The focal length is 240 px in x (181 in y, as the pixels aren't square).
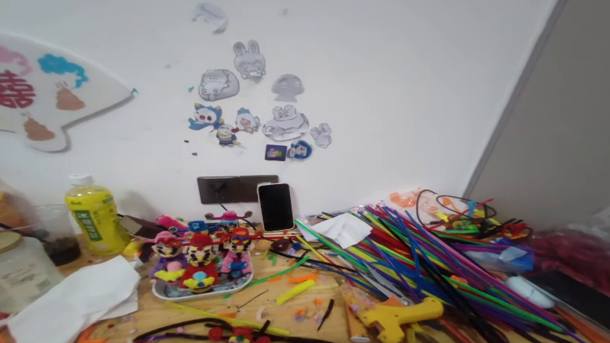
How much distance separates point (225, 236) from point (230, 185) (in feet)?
0.651

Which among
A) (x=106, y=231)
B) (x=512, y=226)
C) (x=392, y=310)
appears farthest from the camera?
(x=512, y=226)

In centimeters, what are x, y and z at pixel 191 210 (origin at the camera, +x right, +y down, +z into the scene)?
(-25.7, 11.8, 52.6)

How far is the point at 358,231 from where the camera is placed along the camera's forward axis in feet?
1.538

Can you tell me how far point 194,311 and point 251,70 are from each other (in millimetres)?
516

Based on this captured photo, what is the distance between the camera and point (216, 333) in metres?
0.274

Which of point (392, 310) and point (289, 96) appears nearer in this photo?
point (392, 310)

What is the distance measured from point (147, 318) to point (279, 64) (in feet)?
1.855

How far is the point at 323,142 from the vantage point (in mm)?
533

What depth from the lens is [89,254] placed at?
433mm

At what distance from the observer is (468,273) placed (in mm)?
393

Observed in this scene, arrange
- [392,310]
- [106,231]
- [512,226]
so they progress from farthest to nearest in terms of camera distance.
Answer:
[512,226]
[106,231]
[392,310]

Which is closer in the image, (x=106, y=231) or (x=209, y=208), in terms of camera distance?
(x=106, y=231)

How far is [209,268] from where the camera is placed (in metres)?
0.330

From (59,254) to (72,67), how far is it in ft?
1.366

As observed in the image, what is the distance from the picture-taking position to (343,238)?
0.483 m

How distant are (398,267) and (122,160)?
1.875ft

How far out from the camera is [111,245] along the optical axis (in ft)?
1.413

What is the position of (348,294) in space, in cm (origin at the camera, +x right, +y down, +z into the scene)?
(6.1, 23.5, 33.3)

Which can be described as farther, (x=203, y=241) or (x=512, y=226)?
(x=512, y=226)

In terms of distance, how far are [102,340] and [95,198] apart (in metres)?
0.270

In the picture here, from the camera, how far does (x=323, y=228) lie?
51.0 centimetres

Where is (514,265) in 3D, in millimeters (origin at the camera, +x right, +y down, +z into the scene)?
(362, 219, 427)
